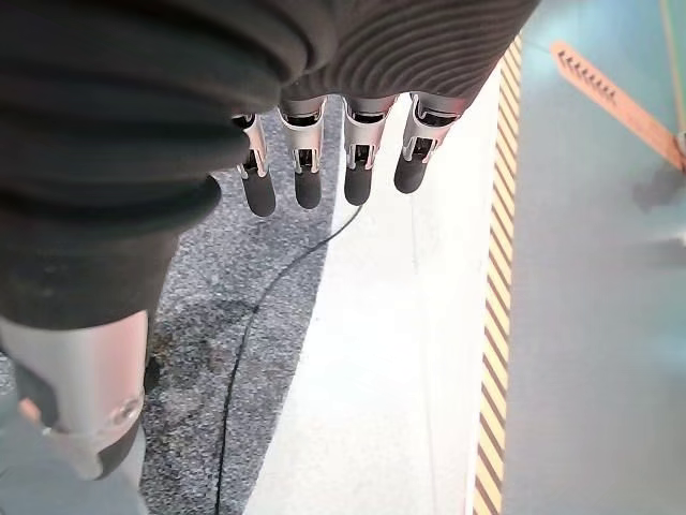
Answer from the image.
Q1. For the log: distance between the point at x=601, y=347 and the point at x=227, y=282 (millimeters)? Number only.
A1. 1110

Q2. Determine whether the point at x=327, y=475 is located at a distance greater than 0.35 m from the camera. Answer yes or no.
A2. yes

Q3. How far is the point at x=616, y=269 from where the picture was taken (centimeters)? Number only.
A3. 115.0

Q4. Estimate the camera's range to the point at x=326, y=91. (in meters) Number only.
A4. 0.094

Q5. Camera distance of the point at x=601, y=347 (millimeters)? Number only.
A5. 1027

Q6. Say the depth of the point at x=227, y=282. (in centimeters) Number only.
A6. 55.8

